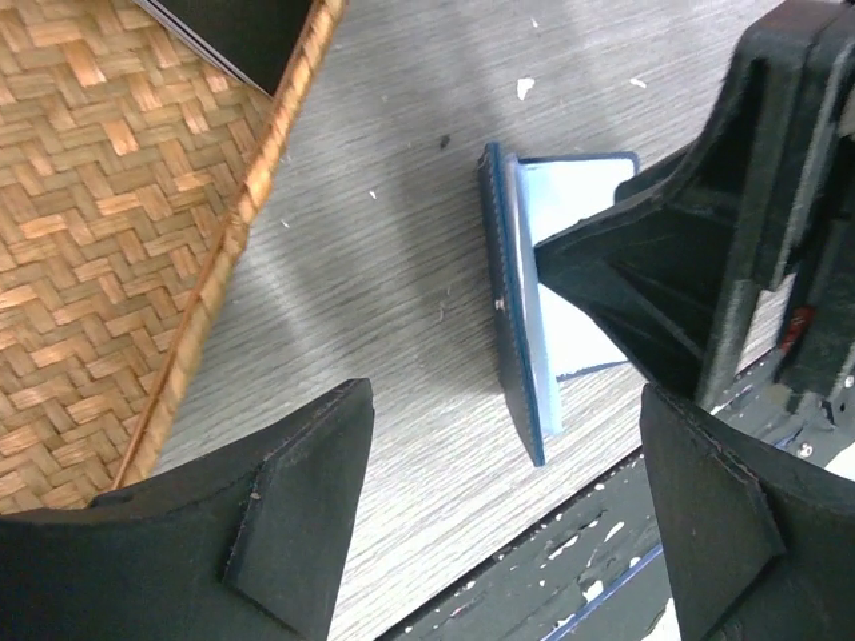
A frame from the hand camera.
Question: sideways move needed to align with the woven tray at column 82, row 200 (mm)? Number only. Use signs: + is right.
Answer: -131

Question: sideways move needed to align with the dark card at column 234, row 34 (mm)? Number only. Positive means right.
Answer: -81

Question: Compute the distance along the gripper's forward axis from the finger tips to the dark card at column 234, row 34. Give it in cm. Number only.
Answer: 9.6

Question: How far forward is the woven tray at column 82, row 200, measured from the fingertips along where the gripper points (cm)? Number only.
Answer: 6.1

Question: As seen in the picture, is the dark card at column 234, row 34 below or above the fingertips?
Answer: above

